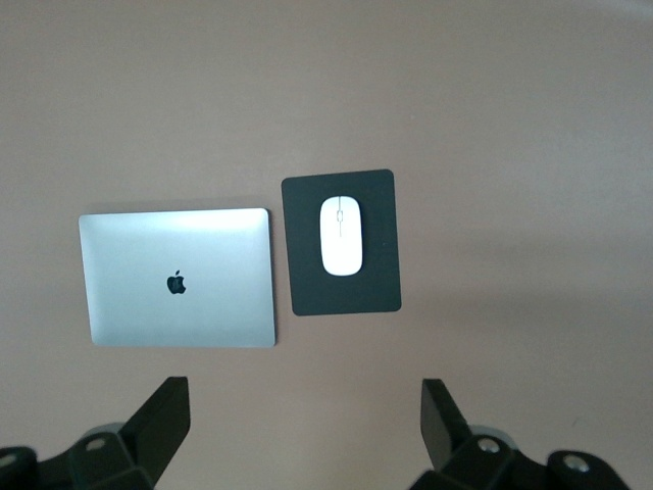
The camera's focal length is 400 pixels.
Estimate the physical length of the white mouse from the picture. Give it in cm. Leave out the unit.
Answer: 11.3
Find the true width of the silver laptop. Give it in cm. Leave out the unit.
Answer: 20.9
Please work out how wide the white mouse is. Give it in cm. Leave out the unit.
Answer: 5.8
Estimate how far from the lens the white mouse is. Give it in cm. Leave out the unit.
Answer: 56.5
